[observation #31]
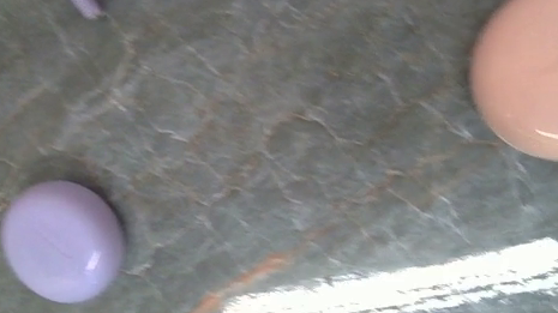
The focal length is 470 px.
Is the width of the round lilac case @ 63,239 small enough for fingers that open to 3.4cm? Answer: No.
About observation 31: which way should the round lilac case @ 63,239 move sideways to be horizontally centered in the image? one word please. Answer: right
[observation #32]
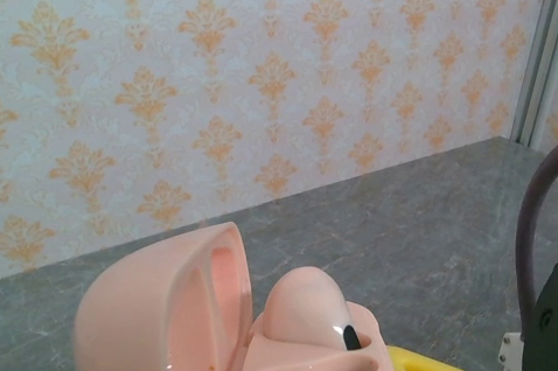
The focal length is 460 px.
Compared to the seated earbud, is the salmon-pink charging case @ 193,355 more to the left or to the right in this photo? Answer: left
